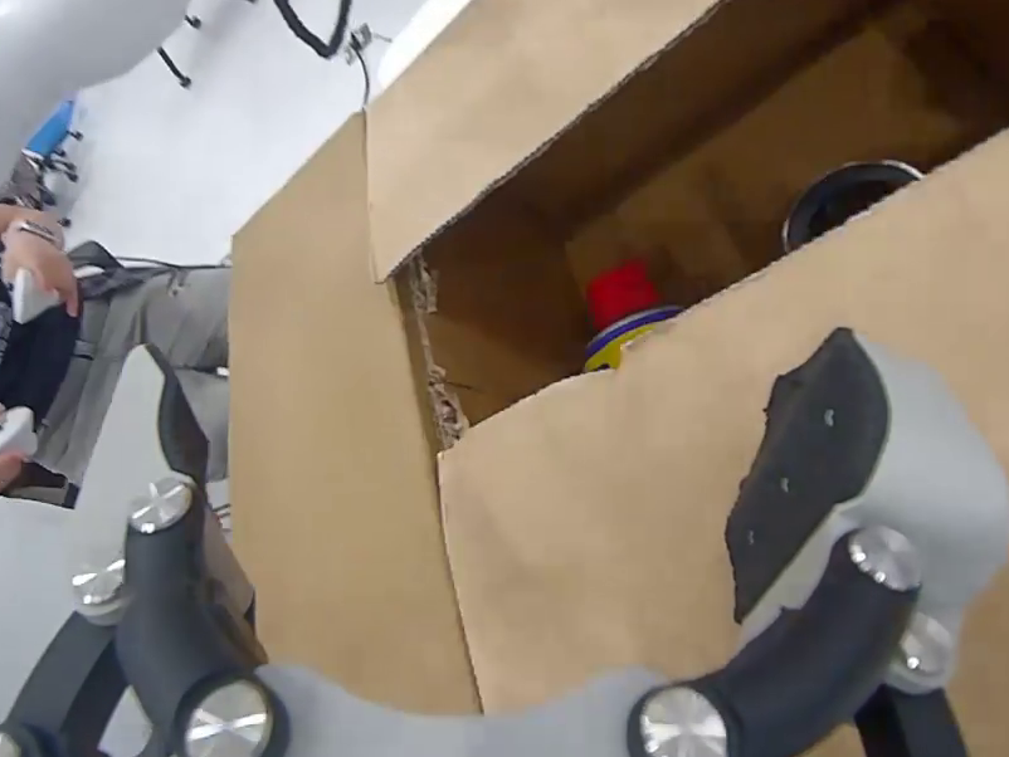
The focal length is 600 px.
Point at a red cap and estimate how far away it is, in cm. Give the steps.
Position in the image: (619, 293)
Endpoints: (588, 307), (649, 280)
Span in the image = √((649 - 588)² + (307 - 280)²) = 67 px
Actual span ≈ 3.3 cm
Distance from the camera = focal length · actual span / span in the image = 600 · 3.3 / 67 = 29.6 cm
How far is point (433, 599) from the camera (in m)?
0.184
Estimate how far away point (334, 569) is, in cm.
21.7
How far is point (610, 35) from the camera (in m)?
0.197
